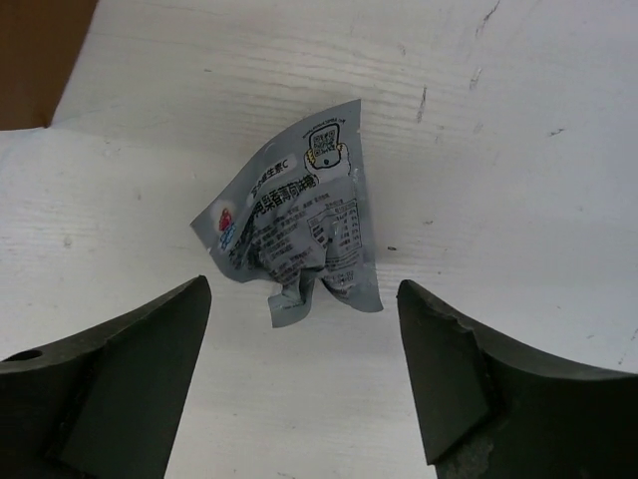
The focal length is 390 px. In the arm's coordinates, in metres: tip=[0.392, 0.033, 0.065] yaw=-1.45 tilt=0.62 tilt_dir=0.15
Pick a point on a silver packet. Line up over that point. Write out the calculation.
Silver packet: pixel (294, 235)
Going straight down, the gripper lands at: (306, 269)
Error right in the image ~ -0.004 m
Error up in the image ~ 0.016 m
Image right, in the arm's axes = (cos(yaw), sin(yaw)) = (cos(-1.45), sin(-1.45)) = (0.121, -0.993)
Image up, in the arm's axes = (-sin(yaw), cos(yaw)) = (0.993, 0.121)
Move = error right * image right + error up * image up = -0.004 * (0.121, -0.993) + 0.016 * (0.993, 0.121) = (0.015, 0.006) m
Goal = tip + move = (0.392, 0.033) + (0.015, 0.006) = (0.407, 0.039) m
Length of the move = sqrt(0.015**2 + 0.006**2) = 0.016 m
Lined up already (within 0.02 m)? 0.016 < 0.02, so yes
